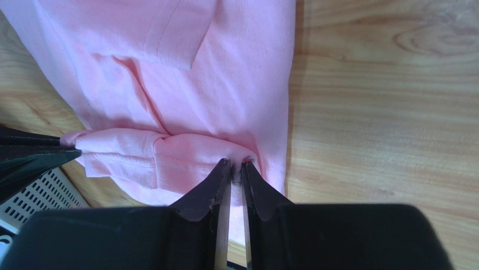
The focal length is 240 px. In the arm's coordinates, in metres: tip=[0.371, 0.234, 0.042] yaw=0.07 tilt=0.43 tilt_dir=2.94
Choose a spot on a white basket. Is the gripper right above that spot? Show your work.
White basket: pixel (50, 193)
Spot straight below the gripper: (236, 159)
Gap right in the picture ≈ -0.327 m
Gap up in the picture ≈ -0.222 m
Picture right, in the arm's axes = (cos(yaw), sin(yaw)) = (cos(0.07), sin(0.07)) = (0.998, 0.070)
Picture up, in the arm's axes = (-sin(yaw), cos(yaw)) = (-0.070, 0.998)
Move = gap right × picture right + gap up × picture up = -0.327 × (0.998, 0.070) + (-0.222) × (-0.070, 0.998) = (-0.311, -0.244) m
Goal = tip + move = (0.371, 0.234) + (-0.311, -0.244) = (0.060, -0.010) m
Length of the move = √((-0.311)² + (-0.244)²) = 0.395 m
Lined up (within 0.02 m)? 0.395 ≥ 0.02, so no
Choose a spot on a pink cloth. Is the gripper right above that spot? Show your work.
Pink cloth: pixel (163, 53)
Spot straight below the gripper: (236, 159)
Gap right in the picture ≈ -0.029 m
Gap up in the picture ≈ 0.069 m
Picture right, in the arm's axes = (cos(yaw), sin(yaw)) = (cos(0.07), sin(0.07)) = (0.998, 0.070)
Picture up, in the arm's axes = (-sin(yaw), cos(yaw)) = (-0.070, 0.998)
Move = gap right × picture right + gap up × picture up = -0.029 × (0.998, 0.070) + 0.069 × (-0.070, 0.998) = (-0.034, 0.067) m
Goal = tip + move = (0.371, 0.234) + (-0.034, 0.067) = (0.337, 0.301) m
Length of the move = √((-0.034)² + 0.067²) = 0.075 m
Lined up (within 0.02 m)? 0.075 ≥ 0.02, so no
